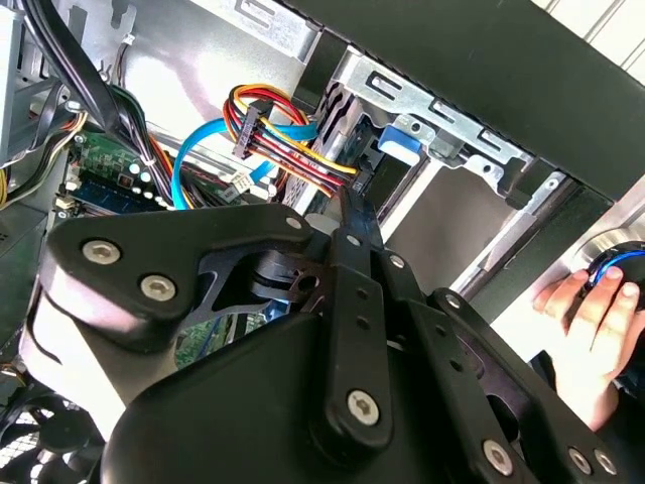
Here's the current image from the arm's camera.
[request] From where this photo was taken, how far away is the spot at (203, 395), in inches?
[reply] about 2.4 in
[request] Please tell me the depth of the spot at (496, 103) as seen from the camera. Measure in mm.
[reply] about 133 mm
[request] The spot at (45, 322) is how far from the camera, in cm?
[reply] about 7.1 cm
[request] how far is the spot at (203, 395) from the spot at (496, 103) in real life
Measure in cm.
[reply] about 12.6 cm
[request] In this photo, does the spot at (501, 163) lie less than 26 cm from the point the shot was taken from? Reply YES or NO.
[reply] YES
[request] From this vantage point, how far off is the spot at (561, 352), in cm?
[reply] about 39.9 cm
